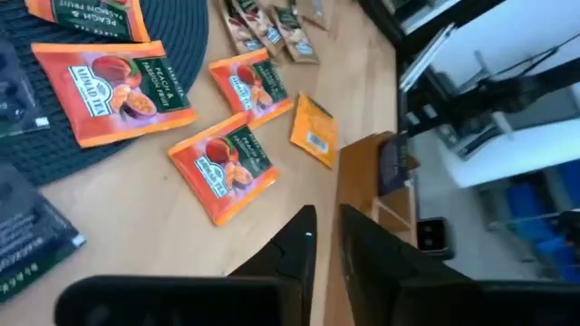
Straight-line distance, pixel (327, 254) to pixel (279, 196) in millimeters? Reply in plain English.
Roughly 76 mm.

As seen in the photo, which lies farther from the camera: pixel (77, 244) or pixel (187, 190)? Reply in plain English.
Pixel (187, 190), by depth.

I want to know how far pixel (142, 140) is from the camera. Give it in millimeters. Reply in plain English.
Pixel (142, 140) sits about 195 mm away.

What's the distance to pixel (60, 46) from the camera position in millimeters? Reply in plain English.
The depth is 174 mm.

